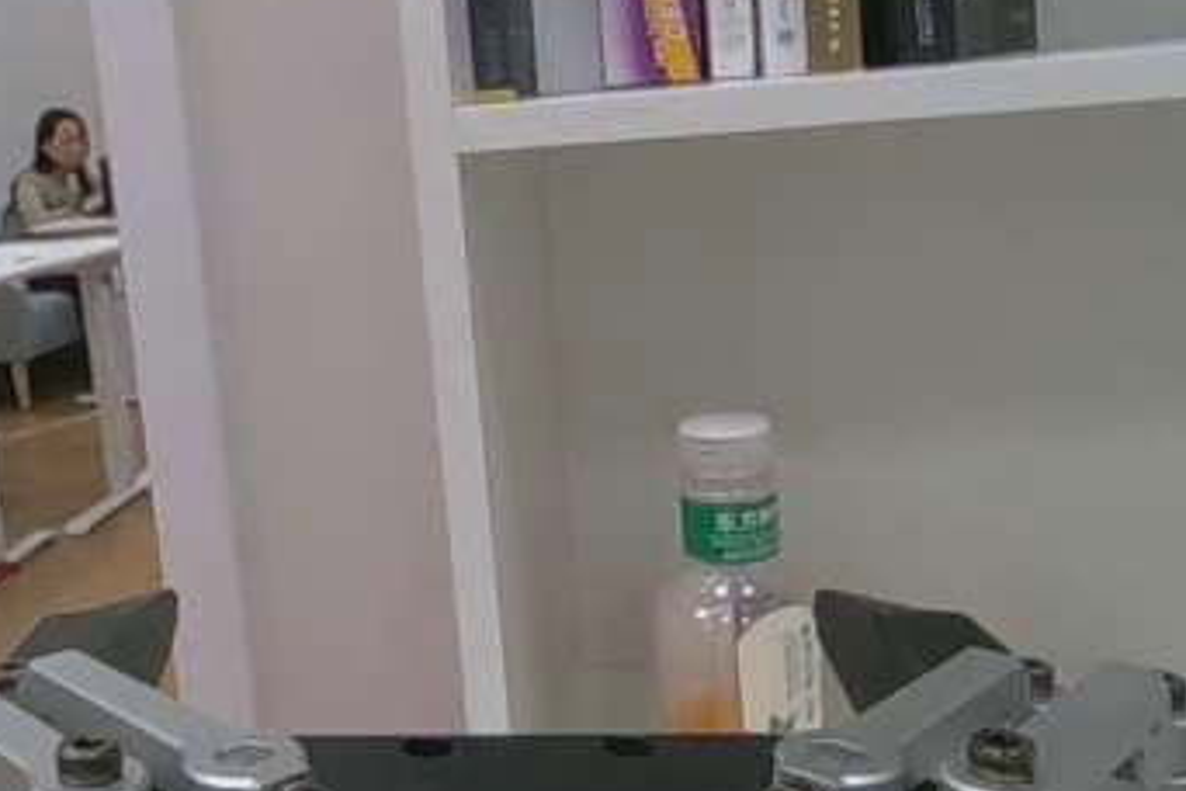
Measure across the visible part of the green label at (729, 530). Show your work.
Physical span ≈ 3.9 cm
Edge pixels: (684, 530), (778, 530)
Span in pixels = 778 - 684 = 94 px
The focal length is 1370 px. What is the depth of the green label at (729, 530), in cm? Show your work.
Distance = focal length · physical span / span in pixels = 1370 · 3.9 / 94 = 56.8 cm
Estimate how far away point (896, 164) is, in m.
0.726
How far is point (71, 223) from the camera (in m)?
4.904
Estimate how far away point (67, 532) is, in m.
3.591
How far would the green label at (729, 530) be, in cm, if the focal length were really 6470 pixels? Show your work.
Distance = focal length · physical span / span in pixels = 6470 · 3.9 / 94 = 268.4 cm
